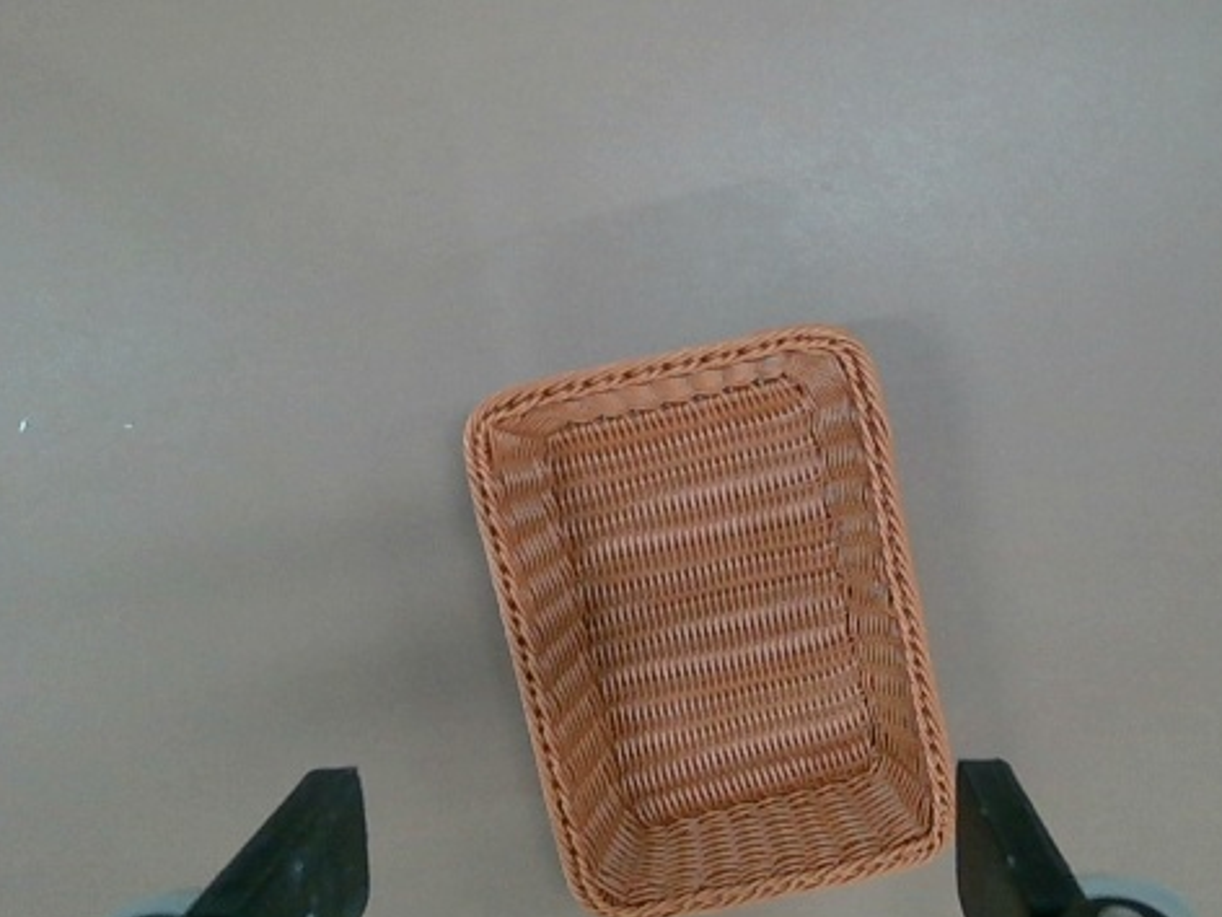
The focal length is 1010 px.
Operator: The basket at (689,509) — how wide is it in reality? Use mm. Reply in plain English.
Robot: The width across the basket at (689,509) works out to 245 millimeters.
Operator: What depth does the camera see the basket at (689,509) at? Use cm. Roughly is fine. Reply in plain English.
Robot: Along the camera's viewing axis, the basket at (689,509) is 65 centimeters out.
